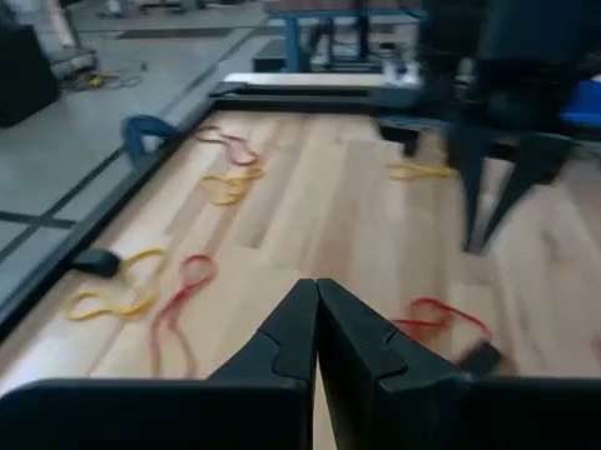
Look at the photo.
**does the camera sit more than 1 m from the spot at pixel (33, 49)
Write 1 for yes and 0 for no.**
1

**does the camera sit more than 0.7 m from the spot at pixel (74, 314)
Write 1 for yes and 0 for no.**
0

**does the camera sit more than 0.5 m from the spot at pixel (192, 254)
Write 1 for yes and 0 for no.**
0

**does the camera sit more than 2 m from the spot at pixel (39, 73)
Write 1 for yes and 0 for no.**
1

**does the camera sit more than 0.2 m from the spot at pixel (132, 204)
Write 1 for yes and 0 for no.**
1

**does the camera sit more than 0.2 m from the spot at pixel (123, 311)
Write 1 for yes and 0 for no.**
1

